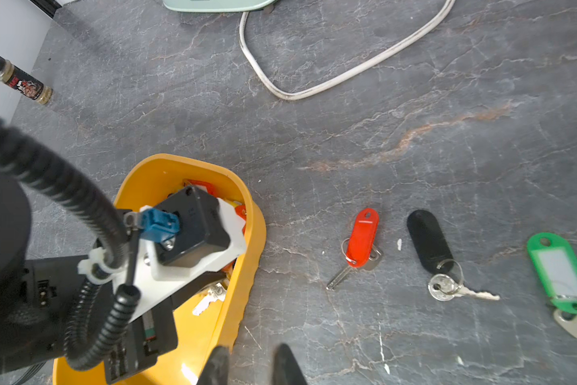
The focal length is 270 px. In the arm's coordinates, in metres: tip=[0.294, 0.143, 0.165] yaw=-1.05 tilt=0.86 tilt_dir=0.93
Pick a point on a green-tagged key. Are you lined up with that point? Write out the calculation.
Green-tagged key: at (560, 271)
Where the gripper would land, going straight down: (329, 316)
Offset right in the picture ≈ 0.153 m
Offset up in the picture ≈ 0.031 m
Picture right, in the arm's axes = (cos(yaw), sin(yaw)) = (cos(-1.05), sin(-1.05)) = (0.498, -0.867)
Picture up, in the arm's axes = (-sin(yaw), cos(yaw)) = (0.867, 0.498)
Move = offset right × picture right + offset up × picture up = 0.153 × (0.498, -0.867) + 0.031 × (0.867, 0.498) = (0.103, -0.117) m
New position = tip + move = (0.294, 0.143) + (0.103, -0.117) = (0.397, 0.026) m
Length of the move = √(0.103² + (-0.117)²) = 0.156 m
Lined up (within 0.02 m)? 0.156 ≥ 0.02, so no
